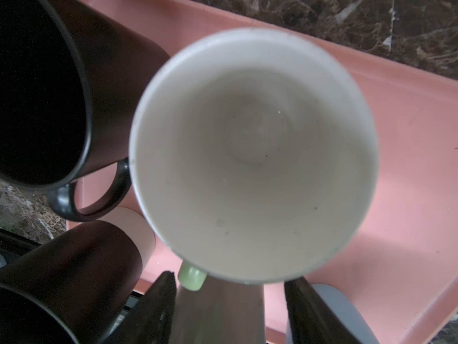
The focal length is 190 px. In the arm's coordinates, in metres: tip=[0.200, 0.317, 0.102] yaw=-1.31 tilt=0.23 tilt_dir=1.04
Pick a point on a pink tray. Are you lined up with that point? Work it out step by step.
Pink tray: pixel (417, 178)
Going straight down, the gripper lands at: (247, 198)
Error right in the image ≈ 0.134 m
Error up in the image ≈ 0.027 m
Image right, in the arm's axes = (cos(yaw), sin(yaw)) = (cos(-1.31), sin(-1.31)) = (0.258, -0.966)
Image up, in the arm's axes = (-sin(yaw), cos(yaw)) = (0.966, 0.258)
Move = error right × image right + error up × image up = 0.134 × (0.258, -0.966) + 0.027 × (0.966, 0.258) = (0.061, -0.122) m
Target = tip + move = (0.200, 0.317) + (0.061, -0.122) = (0.261, 0.195) m
Length of the move = √(0.061² + (-0.122)²) = 0.136 m
Lined up (within 0.02 m)? 0.136 ≥ 0.02, so no
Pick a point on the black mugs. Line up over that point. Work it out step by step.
Black mugs: pixel (15, 89)
Going straight down, the gripper lands at: (247, 198)
Error right in the image ≈ -0.123 m
Error up in the image ≈ 0.085 m
Image right, in the arm's axes = (cos(yaw), sin(yaw)) = (cos(-1.31), sin(-1.31)) = (0.258, -0.966)
Image up, in the arm's axes = (-sin(yaw), cos(yaw)) = (0.966, 0.258)
Move = error right × image right + error up × image up = -0.123 × (0.258, -0.966) + 0.085 × (0.966, 0.258) = (0.050, 0.141) m
Target = tip + move = (0.200, 0.317) + (0.050, 0.141) = (0.250, 0.458) m
Length of the move = √(0.050² + 0.141²) = 0.150 m
Lined up to begin with (within 0.02 m)? 0.150 ≥ 0.02, so no
